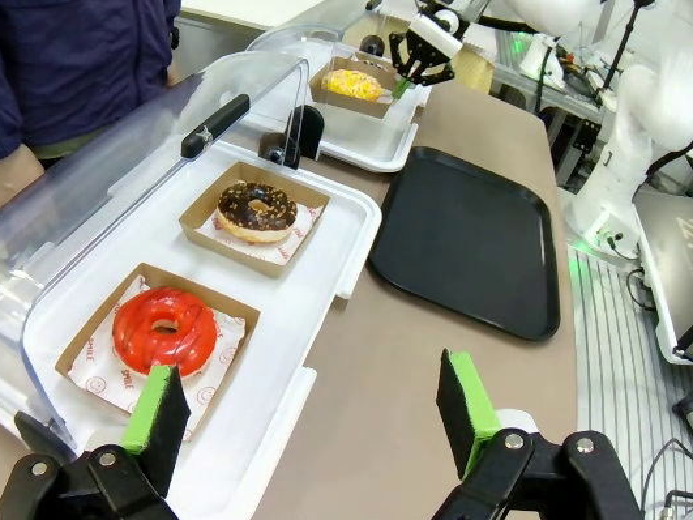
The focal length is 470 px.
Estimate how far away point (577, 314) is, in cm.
75.3
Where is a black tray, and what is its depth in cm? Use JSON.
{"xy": [465, 242], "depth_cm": 60.9}
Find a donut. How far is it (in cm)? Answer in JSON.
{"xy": [163, 327], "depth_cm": 41.0}
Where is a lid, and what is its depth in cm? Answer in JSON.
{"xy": [21, 251], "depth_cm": 26.3}
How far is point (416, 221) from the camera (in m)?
0.62
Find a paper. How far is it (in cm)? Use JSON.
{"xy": [97, 370], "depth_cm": 38.4}
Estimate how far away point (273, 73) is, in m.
0.46
